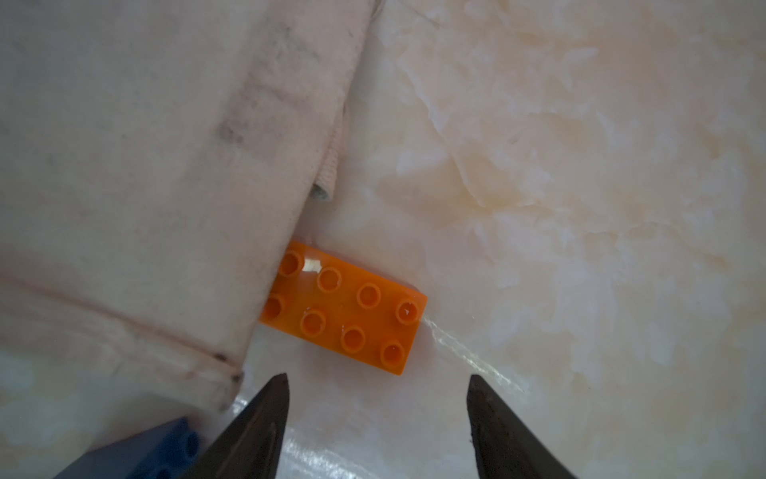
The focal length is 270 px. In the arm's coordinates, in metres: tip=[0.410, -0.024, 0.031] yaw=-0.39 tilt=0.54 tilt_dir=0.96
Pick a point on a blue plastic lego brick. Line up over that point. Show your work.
Blue plastic lego brick: at (155, 454)
Going straight down, the gripper lands at: (374, 373)
Error right in the picture ≈ -0.075 m
Error up in the picture ≈ -0.019 m
Picture right, in the arm's axes = (cos(yaw), sin(yaw)) = (cos(-0.39), sin(-0.39)) = (0.925, -0.380)
Picture up, in the arm's axes = (-sin(yaw), cos(yaw)) = (0.380, 0.925)
Move = error right × picture right + error up × picture up = -0.075 × (0.925, -0.380) + (-0.019) × (0.380, 0.925) = (-0.077, 0.011) m
Target = tip + move = (0.410, -0.024) + (-0.077, 0.011) = (0.333, -0.013) m
Length of the move = √((-0.077)² + 0.011²) = 0.078 m
Already lined up (within 0.02 m)? 0.078 ≥ 0.02, so no
